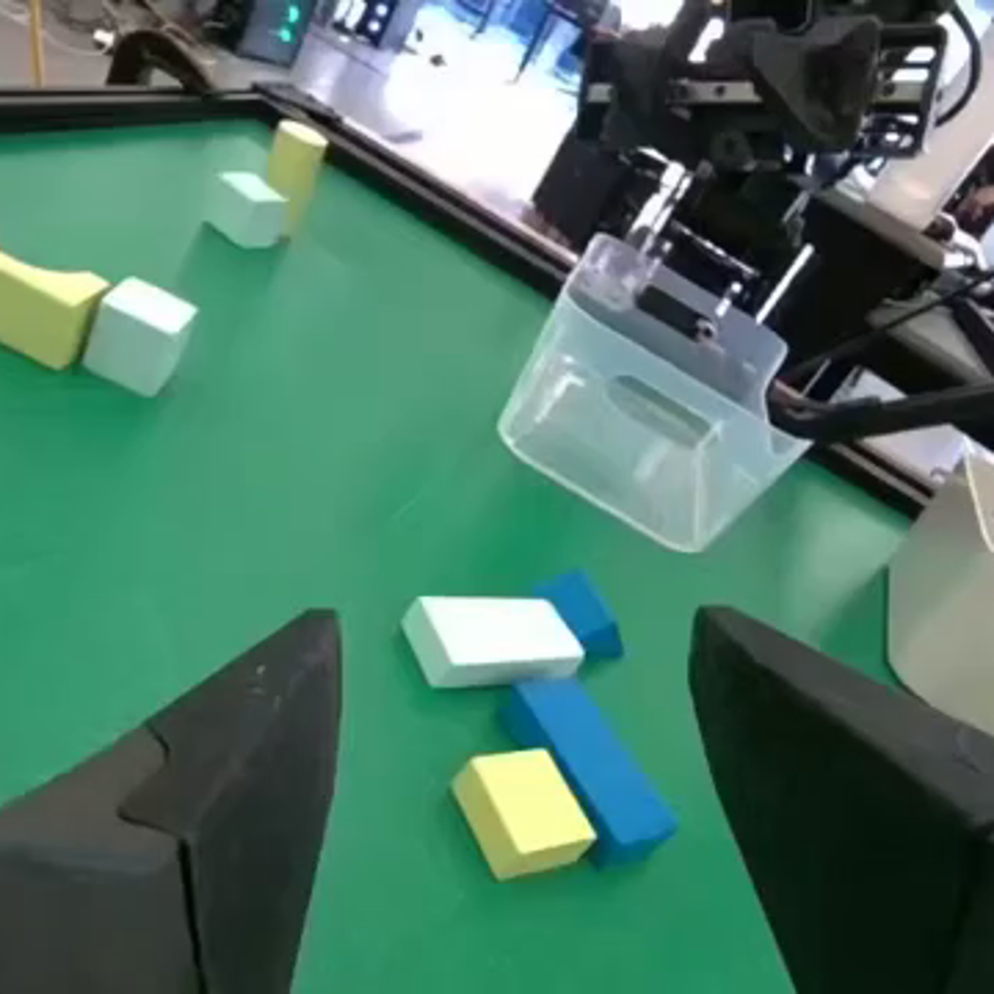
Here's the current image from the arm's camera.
In the approach direction, what's the distance between the fingertips and the blue block at column 553, row 719? I need it in meters. Round it. Reply in plain English.
0.15 meters.
How far should the hand move laterally to line up with the yellow arch block at column 26, row 305? I need it in meters. Round it. Reply in plain English.
Something like 0.16 meters left.
Determine the lateral and vertical displacement of the end effector required to align it with the blue block at column 553, row 719 in the end effector's frame. I need it in meters. Round it. Reply in plain English.
The move is 0.03 meters right and 0.11 meters down.
Forward gap along the gripper's pointing direction between gripper tips and the yellow arch block at column 26, row 305? I need it in meters. Round it. Reply in plain English.
0.23 meters ahead.
